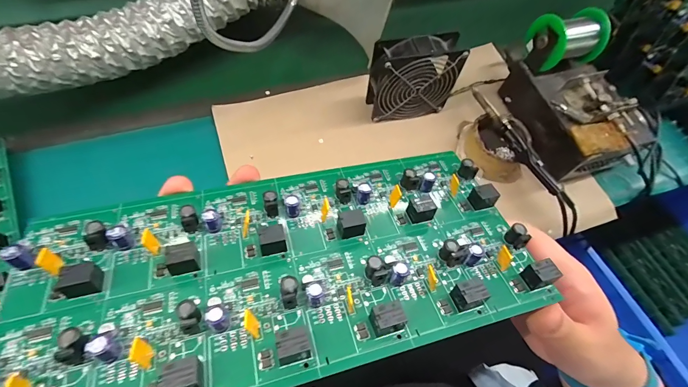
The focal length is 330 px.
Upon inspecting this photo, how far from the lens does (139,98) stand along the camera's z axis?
65.8 centimetres

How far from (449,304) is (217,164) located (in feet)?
1.216

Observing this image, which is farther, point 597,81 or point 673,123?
point 673,123

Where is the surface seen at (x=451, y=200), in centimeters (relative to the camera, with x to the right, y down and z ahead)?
(7.8, 0.5, 23.9)

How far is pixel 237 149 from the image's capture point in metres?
0.463

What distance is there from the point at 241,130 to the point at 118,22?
202mm

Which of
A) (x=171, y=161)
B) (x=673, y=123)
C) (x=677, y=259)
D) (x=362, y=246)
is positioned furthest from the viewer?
(x=677, y=259)

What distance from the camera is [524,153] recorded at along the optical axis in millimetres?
431

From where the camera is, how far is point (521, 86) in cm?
49.8

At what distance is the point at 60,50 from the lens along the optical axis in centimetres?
39.5

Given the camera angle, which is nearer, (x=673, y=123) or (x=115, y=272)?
(x=115, y=272)

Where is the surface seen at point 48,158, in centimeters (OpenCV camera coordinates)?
(-38.8, -4.6, 43.0)

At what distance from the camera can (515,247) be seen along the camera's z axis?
0.214 meters

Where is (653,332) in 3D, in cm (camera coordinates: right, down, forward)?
(57.0, 25.5, 60.3)

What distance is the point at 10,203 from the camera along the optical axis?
39.1 centimetres

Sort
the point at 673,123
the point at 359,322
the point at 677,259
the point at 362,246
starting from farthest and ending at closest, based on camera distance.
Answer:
the point at 677,259, the point at 673,123, the point at 362,246, the point at 359,322

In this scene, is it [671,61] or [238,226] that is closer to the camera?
[238,226]

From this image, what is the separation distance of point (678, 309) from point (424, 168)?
877 mm

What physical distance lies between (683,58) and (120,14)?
0.793 meters

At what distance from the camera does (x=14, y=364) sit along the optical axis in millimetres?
151

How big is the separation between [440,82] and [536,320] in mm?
349

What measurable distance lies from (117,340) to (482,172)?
448 mm

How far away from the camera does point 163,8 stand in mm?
442
